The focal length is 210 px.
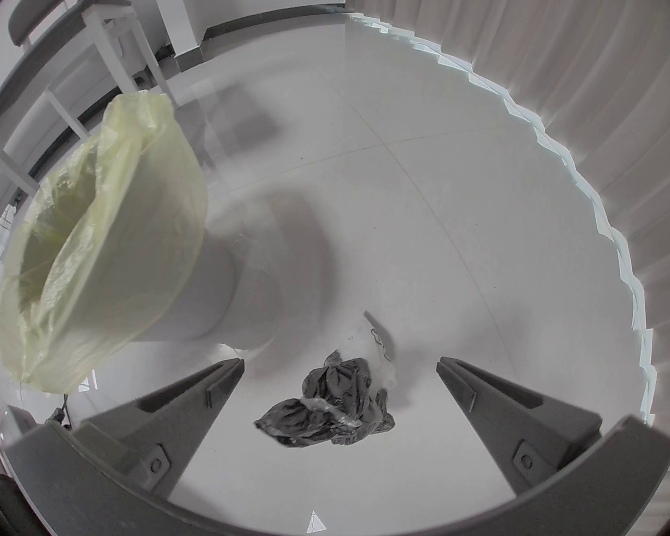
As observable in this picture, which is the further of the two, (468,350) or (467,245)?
(467,245)

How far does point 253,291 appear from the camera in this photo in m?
0.32

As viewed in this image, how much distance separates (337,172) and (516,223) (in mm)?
398

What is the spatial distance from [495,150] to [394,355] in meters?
0.58

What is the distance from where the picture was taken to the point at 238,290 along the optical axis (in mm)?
320

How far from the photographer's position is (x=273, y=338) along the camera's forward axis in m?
0.30

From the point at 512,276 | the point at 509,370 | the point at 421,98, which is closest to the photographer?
the point at 509,370

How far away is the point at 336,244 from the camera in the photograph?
1.123 feet

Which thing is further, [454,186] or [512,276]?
[454,186]

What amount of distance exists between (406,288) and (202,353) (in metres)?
0.34

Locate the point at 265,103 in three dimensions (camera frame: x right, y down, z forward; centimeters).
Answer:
(-20.1, -46.7, 48.6)

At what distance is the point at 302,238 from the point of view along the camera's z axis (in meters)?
0.35

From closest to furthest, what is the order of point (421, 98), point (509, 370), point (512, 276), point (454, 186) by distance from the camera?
point (509, 370)
point (512, 276)
point (454, 186)
point (421, 98)

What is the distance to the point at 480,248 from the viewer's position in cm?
33.8

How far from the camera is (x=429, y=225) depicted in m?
0.35

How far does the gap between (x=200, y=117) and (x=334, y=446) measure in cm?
84.5

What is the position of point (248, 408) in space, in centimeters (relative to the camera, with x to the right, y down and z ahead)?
(-12.7, 20.7, 26.5)

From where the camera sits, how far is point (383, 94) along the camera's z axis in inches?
19.54

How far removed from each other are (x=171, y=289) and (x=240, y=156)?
383 millimetres

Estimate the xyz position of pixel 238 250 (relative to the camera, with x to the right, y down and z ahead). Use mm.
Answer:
(-164, -29, 341)

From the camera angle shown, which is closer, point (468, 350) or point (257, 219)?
point (468, 350)

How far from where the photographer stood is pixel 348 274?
12.87 inches

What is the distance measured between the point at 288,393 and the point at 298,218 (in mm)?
279
